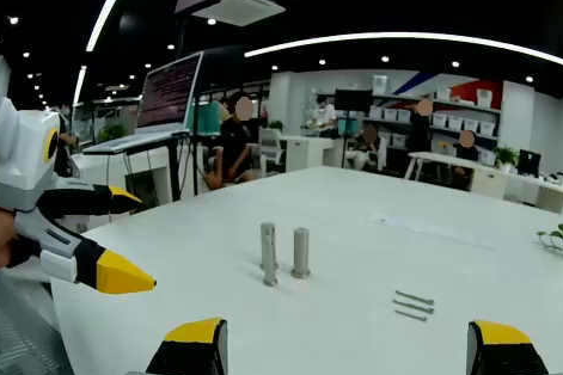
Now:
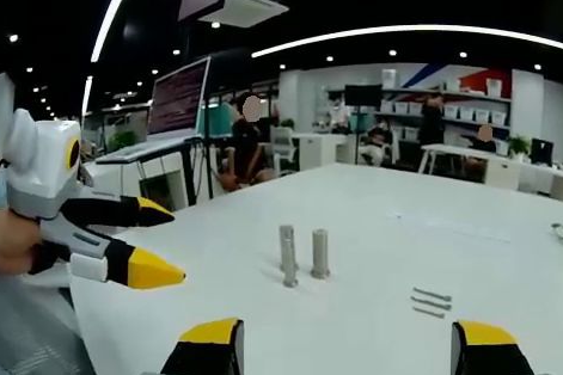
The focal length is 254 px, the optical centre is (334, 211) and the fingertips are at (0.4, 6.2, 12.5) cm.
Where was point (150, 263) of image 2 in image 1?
[119, 266]
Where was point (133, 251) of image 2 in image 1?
[102, 253]
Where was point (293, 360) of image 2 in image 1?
[274, 360]
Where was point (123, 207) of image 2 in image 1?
[97, 196]
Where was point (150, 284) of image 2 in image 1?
[118, 289]
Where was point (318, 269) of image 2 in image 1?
[298, 269]
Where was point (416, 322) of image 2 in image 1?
[399, 325]
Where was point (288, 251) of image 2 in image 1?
[268, 249]
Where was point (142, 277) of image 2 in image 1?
[111, 281]
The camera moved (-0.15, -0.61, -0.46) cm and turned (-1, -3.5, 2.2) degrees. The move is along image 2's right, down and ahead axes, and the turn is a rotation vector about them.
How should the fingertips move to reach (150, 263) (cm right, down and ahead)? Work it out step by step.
In image 1: (119, 266)
Lens distortion: too large to triangulate
Depth ~ 14.3 cm
Right of the camera ~ -13.2 cm
Down from the camera ~ 3.7 cm
Offset = (right, down, depth) - fingertips = (-13.2, 3.7, 14.3) - (0.4, 6.2, 12.5) = (-13.6, -2.5, 1.8) cm
Between the fingers? no
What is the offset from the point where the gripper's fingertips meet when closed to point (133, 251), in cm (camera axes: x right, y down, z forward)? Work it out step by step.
In image 1: (102, 253)
Lens distortion: too large to triangulate
Depth ~ 14.0 cm
Right of the camera ~ -14.7 cm
Down from the camera ~ 2.9 cm
Offset = (right, down, depth) - fingertips = (-14.7, 2.9, 14.0) - (0.4, 6.2, 12.5) = (-15.1, -3.3, 1.5) cm
Between the fingers? no
